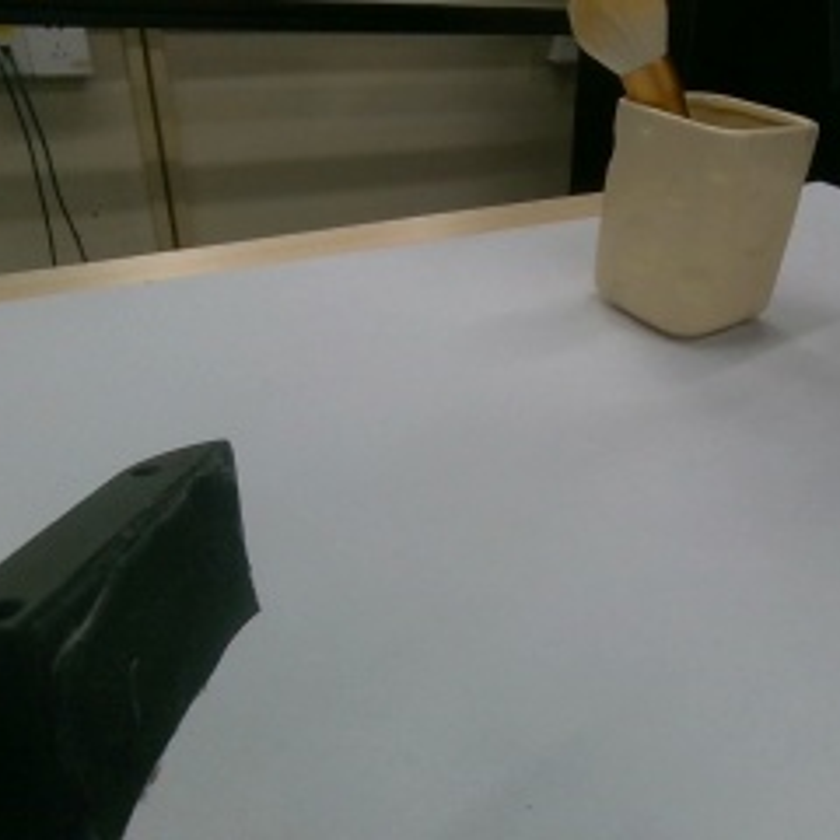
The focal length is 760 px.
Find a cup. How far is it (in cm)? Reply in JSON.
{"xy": [698, 215], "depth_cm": 36.2}
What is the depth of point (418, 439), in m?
0.307
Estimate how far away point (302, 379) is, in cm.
33.7
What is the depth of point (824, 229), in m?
0.596
